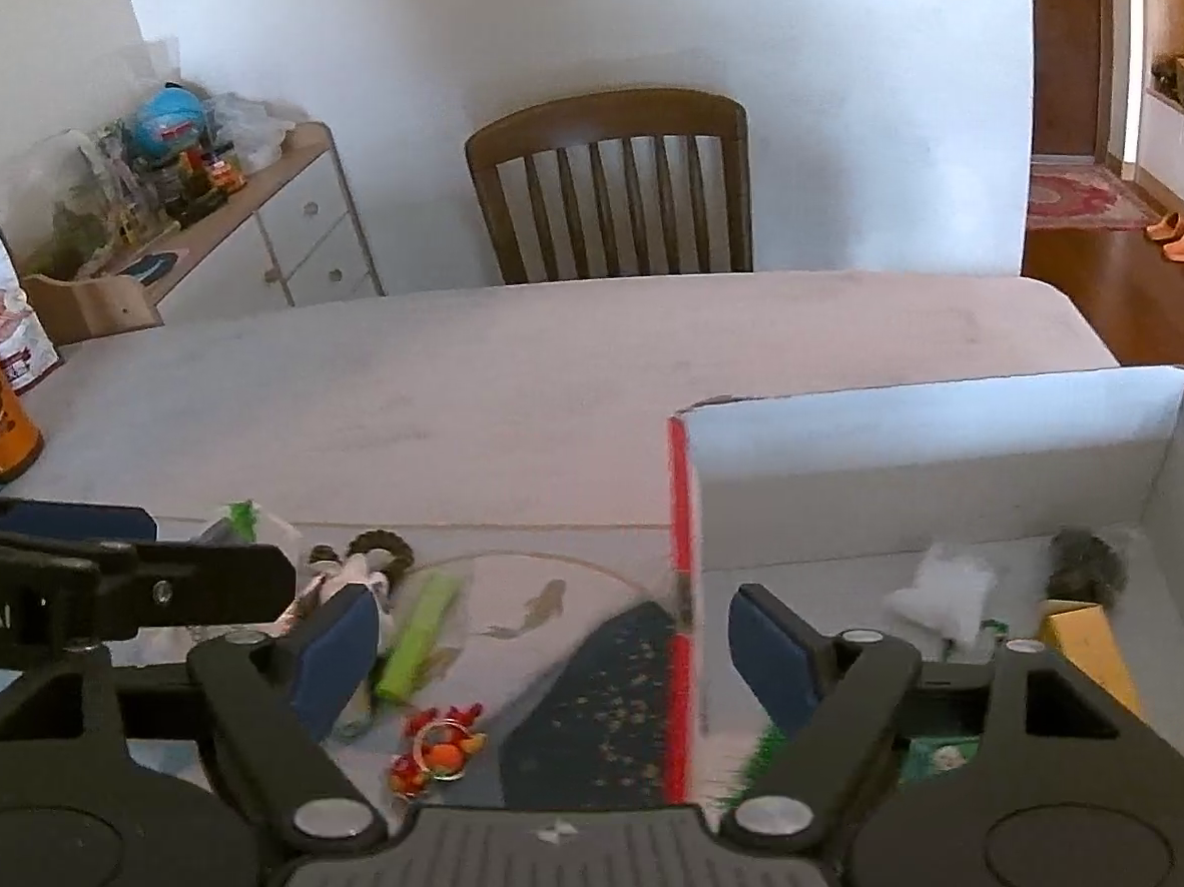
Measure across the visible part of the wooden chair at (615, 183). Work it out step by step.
Physical size ≈ 44.6 cm
Edges: (473, 190), (750, 177)
Size in pixels = √((750 - 473)² + (190 - 177)²) = 277 px
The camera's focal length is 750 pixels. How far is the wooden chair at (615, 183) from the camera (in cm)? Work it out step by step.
Depth = focal length × physical size / size in pixels = 750 × 44.6 / 277 = 120.8 cm
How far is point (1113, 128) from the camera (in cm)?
221.6
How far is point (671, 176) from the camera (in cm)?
118.6
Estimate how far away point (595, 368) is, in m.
0.57
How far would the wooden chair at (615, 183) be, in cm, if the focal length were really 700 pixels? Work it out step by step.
Depth = focal length × physical size / size in pixels = 700 × 44.6 / 277 = 112.7 cm
